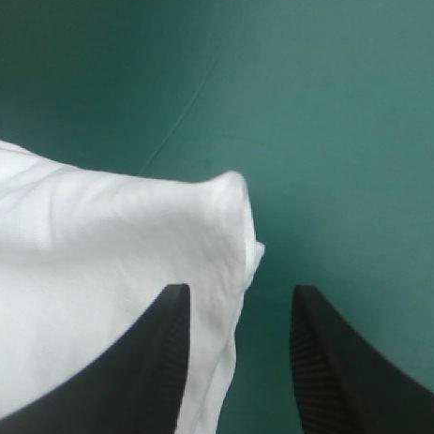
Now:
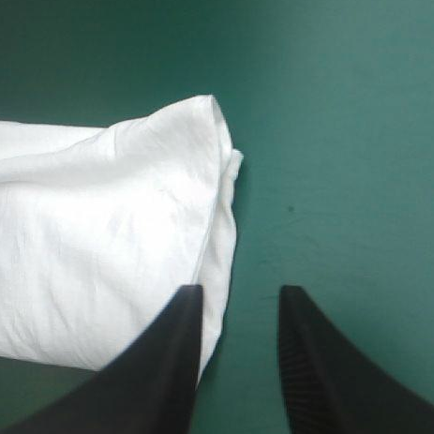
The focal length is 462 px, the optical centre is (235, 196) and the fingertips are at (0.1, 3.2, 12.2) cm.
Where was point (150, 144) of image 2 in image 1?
[118, 239]
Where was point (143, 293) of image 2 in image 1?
out of view
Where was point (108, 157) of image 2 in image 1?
[37, 243]
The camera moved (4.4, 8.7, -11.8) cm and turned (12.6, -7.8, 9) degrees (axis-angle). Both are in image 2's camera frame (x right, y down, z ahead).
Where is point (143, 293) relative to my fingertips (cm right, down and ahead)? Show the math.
In image 1: out of view, so can't triangulate
Estimated depth ≈ 27.7 cm
Right of the camera = (x − centre x) × depth / focal length = (143 − 235) × 27.7 / 462 = -5.5 cm
Down from the camera = (y − centre y) × depth / focal length = (293 − 196) × 27.7 / 462 = 5.8 cm
Offset = (right, down, depth) − fingertips = (-5.5, 5.8, 27.7) − (0.1, 3.2, 12.2) = (-5.6, 2.6, 15.5) cm
Between the fingers? no
